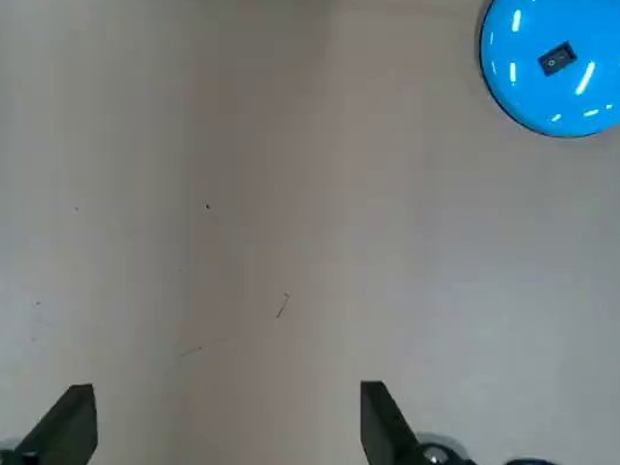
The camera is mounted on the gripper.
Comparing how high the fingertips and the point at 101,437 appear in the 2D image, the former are higher.
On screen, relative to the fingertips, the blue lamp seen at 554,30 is higher.
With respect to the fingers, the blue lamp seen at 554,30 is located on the right.
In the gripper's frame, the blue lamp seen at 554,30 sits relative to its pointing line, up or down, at 17.6 centimeters up.
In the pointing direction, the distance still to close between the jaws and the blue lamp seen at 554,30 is 19.0 centimeters.
